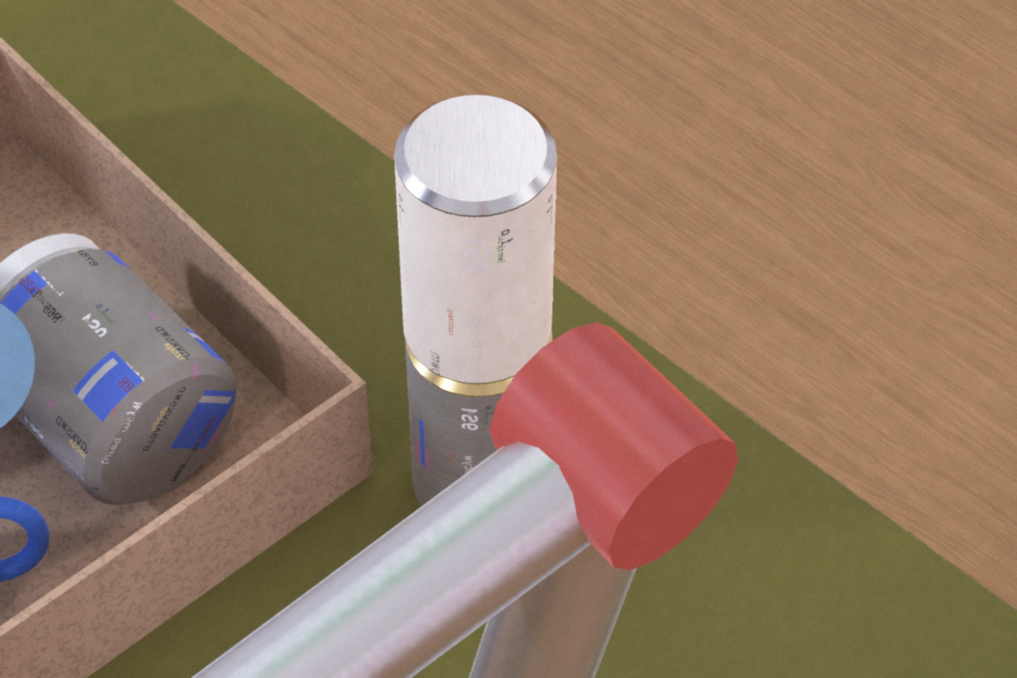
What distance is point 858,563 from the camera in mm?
1107

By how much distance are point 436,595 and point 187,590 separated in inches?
15.94

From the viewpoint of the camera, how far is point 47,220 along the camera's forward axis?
123.1 cm

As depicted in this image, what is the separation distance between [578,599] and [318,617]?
8.7 cm

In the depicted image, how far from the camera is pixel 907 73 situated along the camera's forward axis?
2.217 metres

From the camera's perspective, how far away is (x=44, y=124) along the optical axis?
1.222 m

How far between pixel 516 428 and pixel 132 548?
36.2cm

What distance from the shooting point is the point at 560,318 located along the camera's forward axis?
3.925ft

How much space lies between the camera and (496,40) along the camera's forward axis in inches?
88.23

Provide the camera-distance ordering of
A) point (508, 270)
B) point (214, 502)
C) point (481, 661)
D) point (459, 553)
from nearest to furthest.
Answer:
point (459, 553), point (481, 661), point (508, 270), point (214, 502)

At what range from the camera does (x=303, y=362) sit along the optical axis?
1115 mm

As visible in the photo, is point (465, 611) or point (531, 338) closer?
point (465, 611)

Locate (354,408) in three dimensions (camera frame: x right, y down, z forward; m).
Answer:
(-0.072, 0.033, 1.086)

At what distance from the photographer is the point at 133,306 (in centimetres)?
109.0

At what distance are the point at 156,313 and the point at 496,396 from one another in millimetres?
179

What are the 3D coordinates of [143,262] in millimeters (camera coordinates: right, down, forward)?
(-191, -40, 1214)

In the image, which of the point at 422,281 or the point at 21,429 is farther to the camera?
the point at 21,429

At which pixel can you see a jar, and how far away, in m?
[113, 371], 1.062 m
